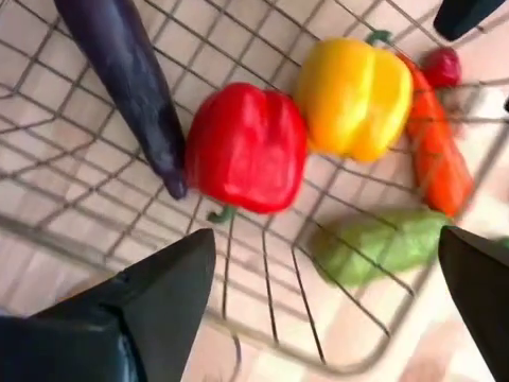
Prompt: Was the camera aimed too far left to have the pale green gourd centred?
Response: yes

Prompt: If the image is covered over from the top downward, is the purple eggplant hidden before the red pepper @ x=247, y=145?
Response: yes

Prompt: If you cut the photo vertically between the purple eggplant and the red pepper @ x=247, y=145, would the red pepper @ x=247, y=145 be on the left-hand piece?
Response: no

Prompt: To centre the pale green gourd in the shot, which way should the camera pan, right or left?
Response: right

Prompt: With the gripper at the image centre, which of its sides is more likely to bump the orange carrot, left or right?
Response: right

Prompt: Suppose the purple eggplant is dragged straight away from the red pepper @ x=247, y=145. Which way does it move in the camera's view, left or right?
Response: left

